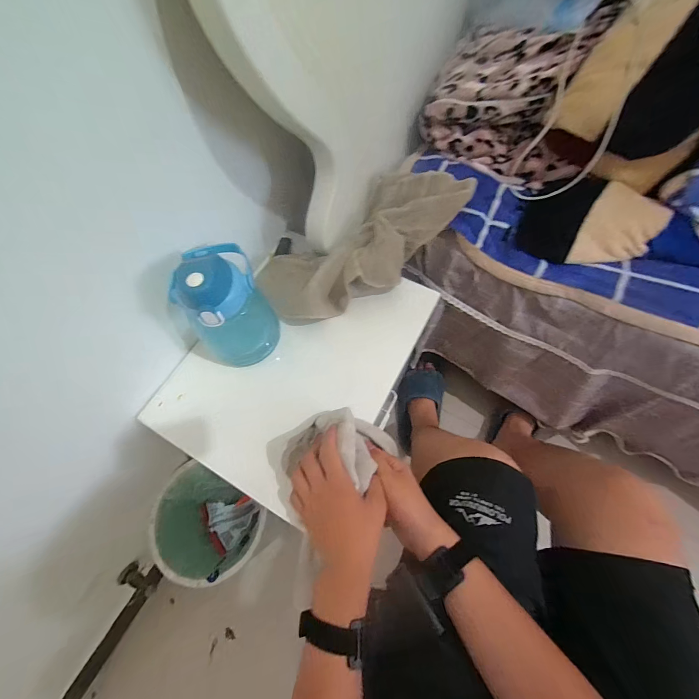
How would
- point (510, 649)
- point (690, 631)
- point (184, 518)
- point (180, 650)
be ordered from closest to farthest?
point (510, 649) < point (690, 631) < point (184, 518) < point (180, 650)

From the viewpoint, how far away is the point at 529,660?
0.923 ft

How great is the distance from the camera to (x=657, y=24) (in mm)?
443

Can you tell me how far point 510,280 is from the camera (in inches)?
23.12

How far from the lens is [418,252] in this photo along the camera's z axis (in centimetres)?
63.3

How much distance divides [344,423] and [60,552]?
0.595 metres

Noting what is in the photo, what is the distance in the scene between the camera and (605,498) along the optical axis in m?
0.426

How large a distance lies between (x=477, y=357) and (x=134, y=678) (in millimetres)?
1104

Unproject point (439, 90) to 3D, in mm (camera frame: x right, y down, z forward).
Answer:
(170, -487, 591)

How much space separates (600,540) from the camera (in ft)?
1.361

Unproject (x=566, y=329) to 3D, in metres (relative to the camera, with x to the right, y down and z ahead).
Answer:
(0.420, -0.039, 0.609)

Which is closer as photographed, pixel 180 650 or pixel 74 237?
pixel 74 237

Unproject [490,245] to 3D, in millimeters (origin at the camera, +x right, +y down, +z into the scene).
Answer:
(258, -191, 575)

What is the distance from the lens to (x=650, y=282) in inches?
21.20

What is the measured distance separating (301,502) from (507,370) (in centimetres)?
58.8

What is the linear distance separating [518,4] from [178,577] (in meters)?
1.240

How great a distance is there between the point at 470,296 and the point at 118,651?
1140 millimetres

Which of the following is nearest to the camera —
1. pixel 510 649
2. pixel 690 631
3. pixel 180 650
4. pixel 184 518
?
pixel 510 649

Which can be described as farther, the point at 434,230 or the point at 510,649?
the point at 434,230

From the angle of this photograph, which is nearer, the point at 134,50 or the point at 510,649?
the point at 510,649

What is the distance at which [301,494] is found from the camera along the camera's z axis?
38.9 centimetres

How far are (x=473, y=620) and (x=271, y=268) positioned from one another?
558mm

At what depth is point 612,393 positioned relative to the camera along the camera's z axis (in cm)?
66.5
